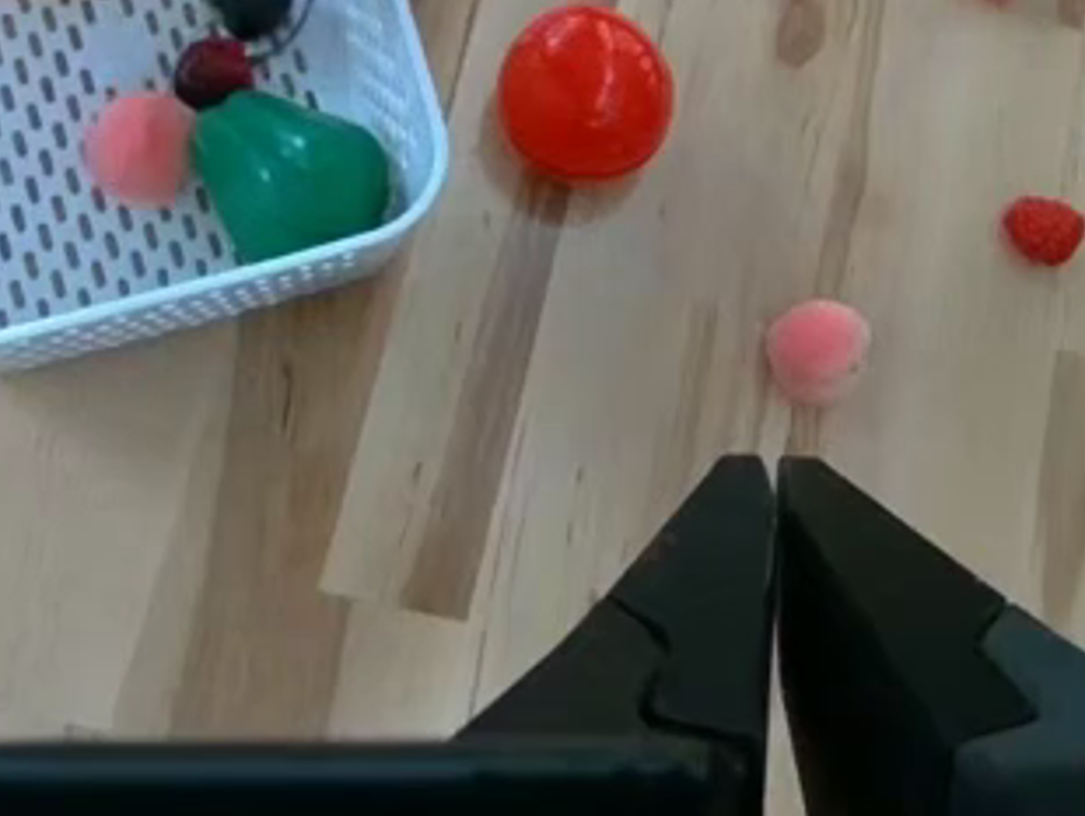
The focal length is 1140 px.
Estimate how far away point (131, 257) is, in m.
0.33
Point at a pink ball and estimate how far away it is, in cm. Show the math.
Position in the image: (824, 337)
Edges: (819, 302), (819, 404)
Span in the image = 404 - 302 = 102 px
Actual span ≈ 3.3 cm
Depth = focal length × actual span / span in the image = 1140 × 3.3 / 102 = 36.9 cm
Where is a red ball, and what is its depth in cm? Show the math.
Position in the image: (582, 75)
Edges: (584, 5), (584, 180)
Span in the image = 180 - 5 = 175 px
Actual span ≈ 5.3 cm
Depth = focal length × actual span / span in the image = 1140 × 5.3 / 175 = 34.5 cm
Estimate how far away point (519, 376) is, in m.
0.36
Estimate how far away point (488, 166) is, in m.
0.37
